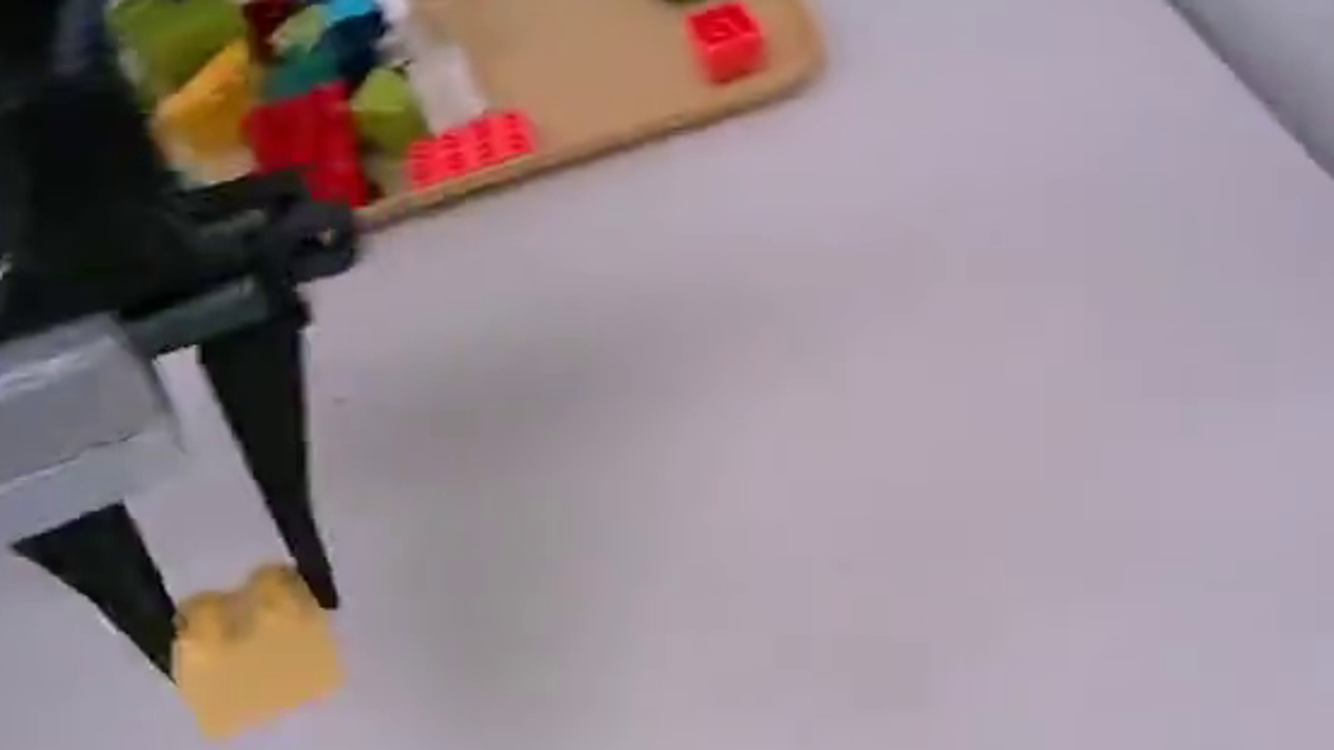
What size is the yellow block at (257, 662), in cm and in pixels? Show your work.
Physical size ≈ 3.2 cm
Endpoints: (224, 589), (281, 715)
Size in pixels = √((281 − 224)² + (715 − 589)²) = 138 px
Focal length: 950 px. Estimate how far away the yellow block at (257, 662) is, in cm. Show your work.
Distance from the camera = focal length × physical size ÷ size in pixels = 950 × 3.2 ÷ 138 = 22.0 cm
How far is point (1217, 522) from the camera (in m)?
0.34
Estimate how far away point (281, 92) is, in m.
0.51
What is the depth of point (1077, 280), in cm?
39.9
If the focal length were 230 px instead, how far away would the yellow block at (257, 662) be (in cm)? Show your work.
Distance from the camera = focal length × physical size ÷ size in pixels = 230 × 3.2 ÷ 138 = 5.3 cm
